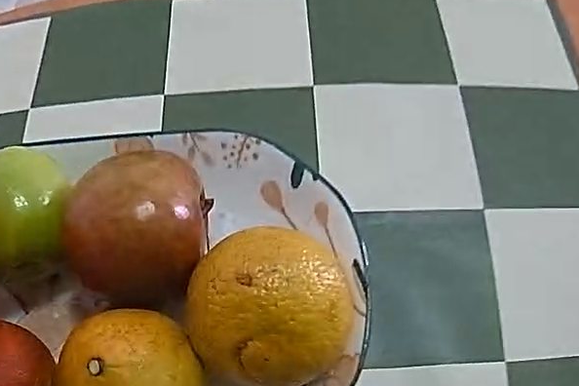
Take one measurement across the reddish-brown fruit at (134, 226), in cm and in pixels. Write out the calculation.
Actual span ≈ 6.3 cm
Endpoints: (100, 297), (171, 152)
Apparent span = √((171 − 100)² + (297 − 152)²) = 161 px
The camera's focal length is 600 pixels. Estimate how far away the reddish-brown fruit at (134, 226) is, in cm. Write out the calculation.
Depth = focal length × actual span ÷ apparent span = 600 × 6.3 ÷ 161 = 23.5 cm
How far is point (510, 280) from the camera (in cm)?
26.1
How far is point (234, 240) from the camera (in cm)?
21.2
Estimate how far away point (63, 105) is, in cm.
32.0
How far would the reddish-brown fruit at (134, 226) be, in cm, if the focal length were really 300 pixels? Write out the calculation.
Depth = focal length × actual span ÷ apparent span = 300 × 6.3 ÷ 161 = 11.7 cm
